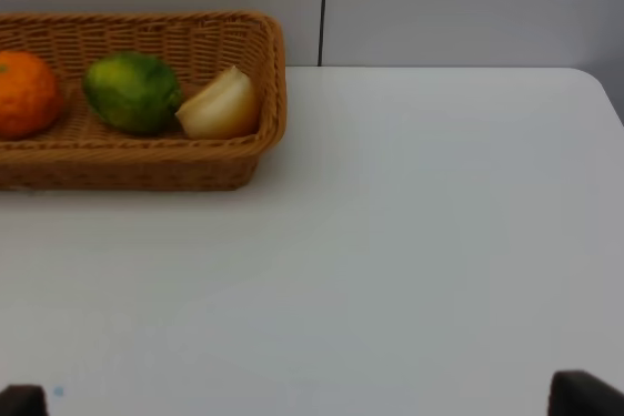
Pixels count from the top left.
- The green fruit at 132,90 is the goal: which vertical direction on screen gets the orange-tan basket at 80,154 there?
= up
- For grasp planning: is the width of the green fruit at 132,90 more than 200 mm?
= No
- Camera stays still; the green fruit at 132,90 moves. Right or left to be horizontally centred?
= right
